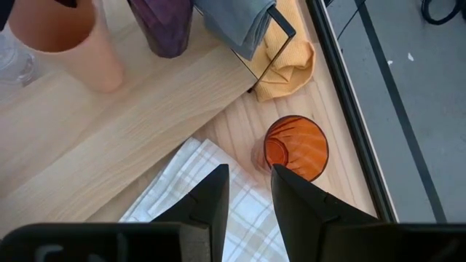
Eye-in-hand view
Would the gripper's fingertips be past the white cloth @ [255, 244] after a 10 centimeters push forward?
no
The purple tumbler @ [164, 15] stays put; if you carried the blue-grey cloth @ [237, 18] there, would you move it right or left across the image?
left
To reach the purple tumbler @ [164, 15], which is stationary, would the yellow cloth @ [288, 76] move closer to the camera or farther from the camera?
closer
